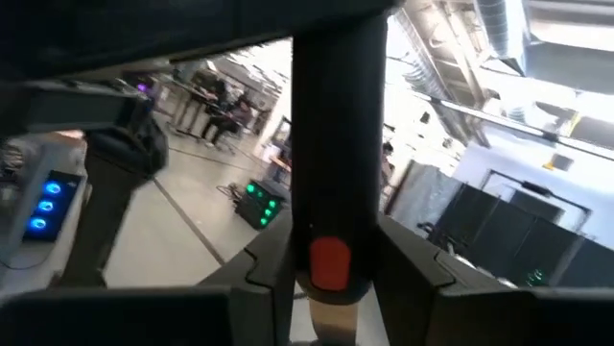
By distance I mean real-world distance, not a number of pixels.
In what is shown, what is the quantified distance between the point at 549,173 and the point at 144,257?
424.0 centimetres

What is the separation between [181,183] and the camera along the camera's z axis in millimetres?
3909

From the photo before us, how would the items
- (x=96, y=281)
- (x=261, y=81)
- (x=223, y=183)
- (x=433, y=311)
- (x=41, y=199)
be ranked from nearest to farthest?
(x=433, y=311)
(x=96, y=281)
(x=41, y=199)
(x=223, y=183)
(x=261, y=81)

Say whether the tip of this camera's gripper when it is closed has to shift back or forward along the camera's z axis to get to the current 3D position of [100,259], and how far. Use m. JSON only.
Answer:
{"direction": "forward", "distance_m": 0.308}

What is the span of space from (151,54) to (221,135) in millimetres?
5846

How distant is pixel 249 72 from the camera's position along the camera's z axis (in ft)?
17.574

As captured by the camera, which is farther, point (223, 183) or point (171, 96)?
point (171, 96)

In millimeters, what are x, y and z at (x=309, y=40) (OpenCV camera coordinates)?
(1, -32, 76)

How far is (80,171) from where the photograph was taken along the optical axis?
1.905m

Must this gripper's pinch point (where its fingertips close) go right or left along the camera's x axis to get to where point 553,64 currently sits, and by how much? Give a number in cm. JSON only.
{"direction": "right", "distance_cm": 238.5}

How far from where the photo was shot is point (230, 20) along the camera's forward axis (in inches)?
2.57

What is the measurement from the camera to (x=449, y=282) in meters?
0.061

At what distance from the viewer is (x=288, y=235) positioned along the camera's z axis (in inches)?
3.26

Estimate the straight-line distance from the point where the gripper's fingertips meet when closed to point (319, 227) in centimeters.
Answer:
2.3

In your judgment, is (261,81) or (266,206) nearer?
(266,206)

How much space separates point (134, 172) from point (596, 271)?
4322 mm

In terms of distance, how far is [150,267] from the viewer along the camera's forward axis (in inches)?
87.42

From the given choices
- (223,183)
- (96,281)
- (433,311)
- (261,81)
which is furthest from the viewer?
(261,81)

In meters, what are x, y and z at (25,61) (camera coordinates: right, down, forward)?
(-0.057, -0.022, 0.063)

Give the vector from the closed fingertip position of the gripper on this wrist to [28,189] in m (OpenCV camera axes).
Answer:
(-1.310, 0.070, 1.337)

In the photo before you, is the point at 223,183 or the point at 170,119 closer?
the point at 223,183

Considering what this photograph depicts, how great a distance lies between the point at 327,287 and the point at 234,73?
5.783 m

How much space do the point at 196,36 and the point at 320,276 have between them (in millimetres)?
70

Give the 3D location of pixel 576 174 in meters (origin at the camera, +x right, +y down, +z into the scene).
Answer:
(3.011, 0.039, 3.438)

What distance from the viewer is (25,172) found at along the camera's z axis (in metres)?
1.451

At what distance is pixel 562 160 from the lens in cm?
349.9

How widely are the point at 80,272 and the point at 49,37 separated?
1.529 ft
